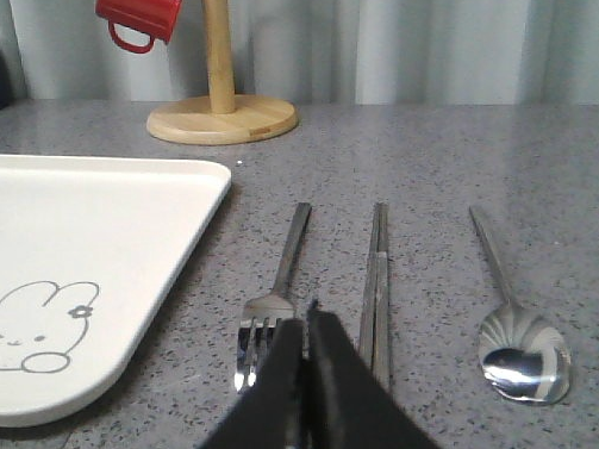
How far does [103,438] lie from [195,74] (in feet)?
1.695

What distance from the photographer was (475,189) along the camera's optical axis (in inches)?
16.81

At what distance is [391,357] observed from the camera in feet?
0.851

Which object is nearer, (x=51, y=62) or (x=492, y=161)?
(x=492, y=161)

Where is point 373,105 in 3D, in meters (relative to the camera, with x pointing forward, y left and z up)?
(0.643, -0.082, 0.132)

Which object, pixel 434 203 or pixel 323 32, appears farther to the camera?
pixel 323 32

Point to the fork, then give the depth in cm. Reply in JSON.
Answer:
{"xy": [273, 303], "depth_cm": 27.2}

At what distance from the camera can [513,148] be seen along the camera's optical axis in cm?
50.7

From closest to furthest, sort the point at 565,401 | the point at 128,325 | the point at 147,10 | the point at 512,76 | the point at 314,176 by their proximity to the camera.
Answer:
the point at 565,401 < the point at 128,325 < the point at 314,176 < the point at 147,10 < the point at 512,76

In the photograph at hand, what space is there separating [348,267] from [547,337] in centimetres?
11.0

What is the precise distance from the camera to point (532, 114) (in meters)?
0.598

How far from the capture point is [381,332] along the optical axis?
10.73 inches

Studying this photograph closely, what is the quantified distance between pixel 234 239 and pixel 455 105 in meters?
0.378

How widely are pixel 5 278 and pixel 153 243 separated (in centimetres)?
8.0

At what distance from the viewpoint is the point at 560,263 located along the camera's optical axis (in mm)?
332

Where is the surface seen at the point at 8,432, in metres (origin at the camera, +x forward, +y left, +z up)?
(0.224, 0.108, -0.078)

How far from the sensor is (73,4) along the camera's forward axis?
2.156ft

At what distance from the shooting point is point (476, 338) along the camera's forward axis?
273mm
